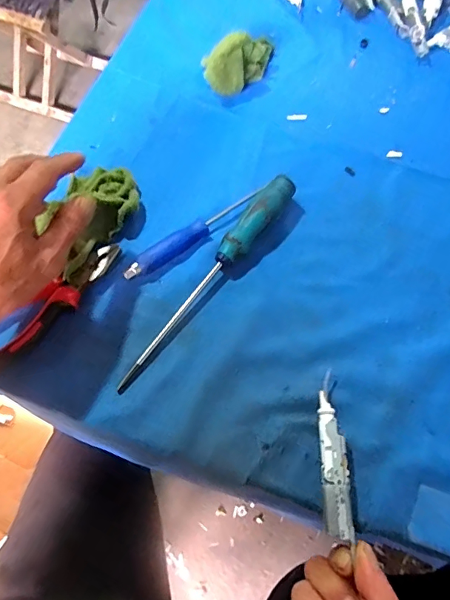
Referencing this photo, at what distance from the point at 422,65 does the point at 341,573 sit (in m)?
0.551

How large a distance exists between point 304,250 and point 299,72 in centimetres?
24.5

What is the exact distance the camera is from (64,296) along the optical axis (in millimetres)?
405

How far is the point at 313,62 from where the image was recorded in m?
0.555

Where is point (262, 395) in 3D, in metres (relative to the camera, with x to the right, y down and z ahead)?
(0.031, 0.079, 0.382)

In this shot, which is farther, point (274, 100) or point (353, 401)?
point (274, 100)

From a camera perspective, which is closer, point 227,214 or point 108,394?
point 108,394

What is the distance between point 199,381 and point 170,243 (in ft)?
0.446

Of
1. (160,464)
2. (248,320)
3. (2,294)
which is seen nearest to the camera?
(2,294)

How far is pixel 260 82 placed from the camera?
0.539 meters

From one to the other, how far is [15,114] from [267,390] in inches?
52.24

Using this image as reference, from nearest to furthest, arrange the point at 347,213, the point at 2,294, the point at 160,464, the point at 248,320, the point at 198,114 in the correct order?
the point at 2,294, the point at 160,464, the point at 248,320, the point at 347,213, the point at 198,114

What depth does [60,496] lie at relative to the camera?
18.71 inches

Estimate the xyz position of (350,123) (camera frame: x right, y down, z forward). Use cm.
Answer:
(14.1, -19.7, 51.4)

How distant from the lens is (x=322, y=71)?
0.547m

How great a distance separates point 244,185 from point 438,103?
255 millimetres

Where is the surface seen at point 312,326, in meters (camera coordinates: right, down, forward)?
(0.077, 0.023, 0.409)

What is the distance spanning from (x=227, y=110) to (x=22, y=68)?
1123 millimetres

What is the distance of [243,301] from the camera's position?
42.4cm

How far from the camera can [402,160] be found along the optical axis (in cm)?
49.3

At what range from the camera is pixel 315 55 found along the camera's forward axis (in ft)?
1.835

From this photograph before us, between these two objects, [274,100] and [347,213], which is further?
[274,100]

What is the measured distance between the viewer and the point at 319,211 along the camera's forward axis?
18.16 inches
